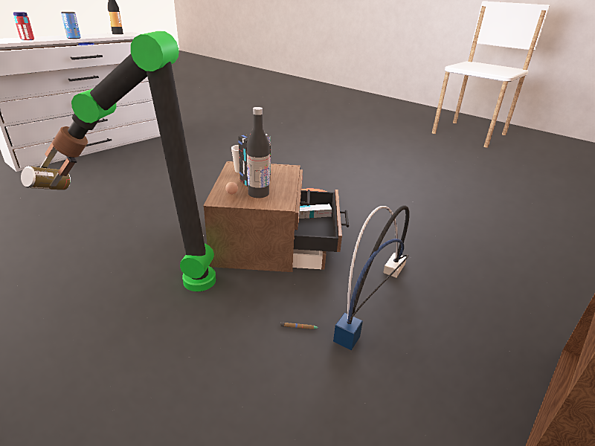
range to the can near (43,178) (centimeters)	121
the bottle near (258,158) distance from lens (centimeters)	129
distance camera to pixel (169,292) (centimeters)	131
